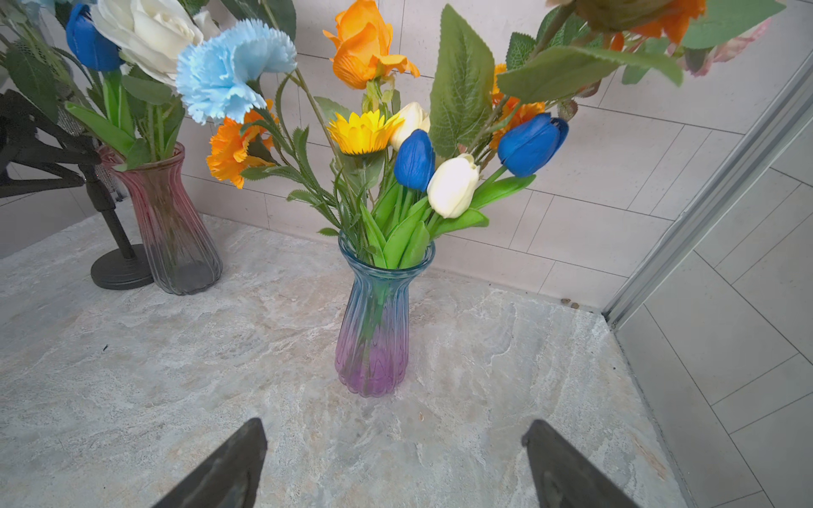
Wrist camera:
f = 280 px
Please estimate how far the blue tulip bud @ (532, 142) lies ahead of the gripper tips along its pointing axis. Around 0.141 m
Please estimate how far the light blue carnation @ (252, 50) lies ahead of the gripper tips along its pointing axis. Around 0.134 m
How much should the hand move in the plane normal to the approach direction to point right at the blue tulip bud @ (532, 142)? Right 0.089 m and up 0.072 m
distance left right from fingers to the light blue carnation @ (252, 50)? Left 0.084 m
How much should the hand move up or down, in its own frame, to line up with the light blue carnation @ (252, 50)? Up 0.118 m
